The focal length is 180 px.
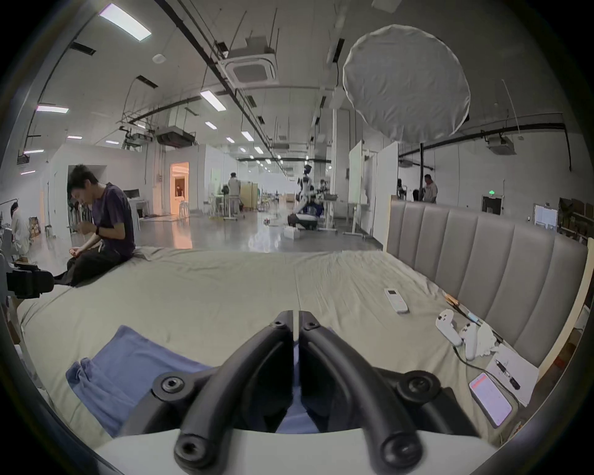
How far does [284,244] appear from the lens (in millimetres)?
3048

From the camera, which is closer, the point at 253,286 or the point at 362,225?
the point at 253,286

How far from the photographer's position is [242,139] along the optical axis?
6.612 meters

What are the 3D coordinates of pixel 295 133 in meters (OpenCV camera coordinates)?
(-0.062, -4.515, 6.750)

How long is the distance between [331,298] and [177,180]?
805.7cm

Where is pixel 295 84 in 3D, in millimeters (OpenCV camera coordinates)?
(-60, -5289, 4549)

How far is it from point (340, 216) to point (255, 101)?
18.370 feet

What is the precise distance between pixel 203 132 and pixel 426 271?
332.61 inches

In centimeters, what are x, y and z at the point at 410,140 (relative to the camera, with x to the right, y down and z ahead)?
(78.5, -67.6, 92.9)

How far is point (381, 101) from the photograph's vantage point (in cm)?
83.6

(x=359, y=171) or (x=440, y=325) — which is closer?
(x=440, y=325)

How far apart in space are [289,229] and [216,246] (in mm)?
1417

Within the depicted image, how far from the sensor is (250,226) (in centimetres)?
449.3

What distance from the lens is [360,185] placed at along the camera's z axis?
3682mm

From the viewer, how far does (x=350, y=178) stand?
14.269 ft

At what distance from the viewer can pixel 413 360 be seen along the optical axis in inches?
11.40

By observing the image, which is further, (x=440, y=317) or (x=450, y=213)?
(x=450, y=213)

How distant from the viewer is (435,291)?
0.558 meters

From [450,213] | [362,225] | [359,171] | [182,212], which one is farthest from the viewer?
[182,212]

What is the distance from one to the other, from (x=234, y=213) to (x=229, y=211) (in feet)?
1.631

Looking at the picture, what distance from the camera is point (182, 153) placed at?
5.814 meters

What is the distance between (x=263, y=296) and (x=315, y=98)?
7024 millimetres

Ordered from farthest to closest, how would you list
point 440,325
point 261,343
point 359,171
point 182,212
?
point 182,212, point 359,171, point 440,325, point 261,343
